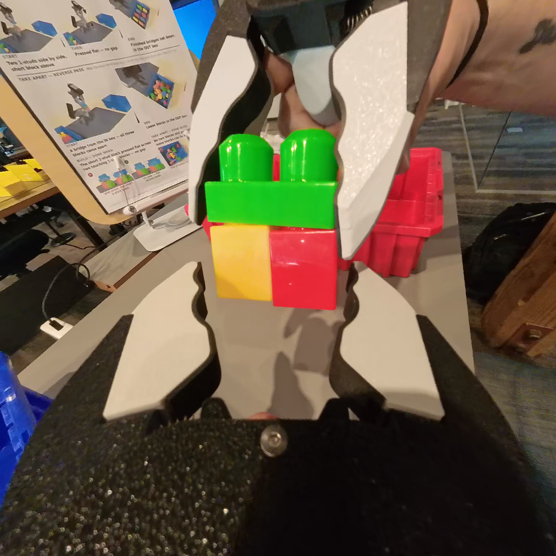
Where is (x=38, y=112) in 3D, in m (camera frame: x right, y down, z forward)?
(-0.367, -0.253, 0.357)

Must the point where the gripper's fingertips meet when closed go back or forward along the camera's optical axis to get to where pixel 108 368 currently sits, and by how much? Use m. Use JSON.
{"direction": "back", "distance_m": 0.076}

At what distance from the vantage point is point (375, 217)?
93mm

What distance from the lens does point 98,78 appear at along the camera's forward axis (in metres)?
0.387

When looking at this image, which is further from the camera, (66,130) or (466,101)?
(66,130)

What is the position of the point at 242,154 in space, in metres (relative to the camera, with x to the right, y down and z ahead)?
(-0.016, -0.055, 0.105)

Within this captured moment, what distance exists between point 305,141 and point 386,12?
0.052 meters

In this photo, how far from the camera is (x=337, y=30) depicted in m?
0.098

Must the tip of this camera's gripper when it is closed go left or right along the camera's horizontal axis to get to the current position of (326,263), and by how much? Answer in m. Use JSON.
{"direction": "right", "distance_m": 0.022}

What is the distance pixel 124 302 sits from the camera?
17.09 inches

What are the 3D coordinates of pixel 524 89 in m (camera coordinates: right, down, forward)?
(0.175, -0.133, 0.165)

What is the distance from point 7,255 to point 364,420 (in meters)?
2.244

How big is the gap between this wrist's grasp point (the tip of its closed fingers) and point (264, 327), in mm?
213

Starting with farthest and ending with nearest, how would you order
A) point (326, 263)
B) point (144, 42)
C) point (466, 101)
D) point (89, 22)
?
point (144, 42) > point (89, 22) > point (466, 101) > point (326, 263)

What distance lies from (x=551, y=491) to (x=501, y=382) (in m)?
0.129

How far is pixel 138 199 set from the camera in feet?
1.493

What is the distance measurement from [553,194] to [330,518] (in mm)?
2690

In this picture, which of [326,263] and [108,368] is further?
[326,263]

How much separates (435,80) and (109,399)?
0.606 ft

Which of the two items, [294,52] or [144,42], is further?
[144,42]

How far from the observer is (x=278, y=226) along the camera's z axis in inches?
4.11

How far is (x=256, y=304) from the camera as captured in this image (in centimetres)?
37.4

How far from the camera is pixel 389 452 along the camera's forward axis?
1.85 inches

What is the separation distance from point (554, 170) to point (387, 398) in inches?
120.26

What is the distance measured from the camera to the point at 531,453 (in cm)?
31.6

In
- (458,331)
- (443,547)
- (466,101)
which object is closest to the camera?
(443,547)

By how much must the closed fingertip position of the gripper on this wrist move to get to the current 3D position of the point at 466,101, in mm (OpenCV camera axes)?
(149, -129, 40)
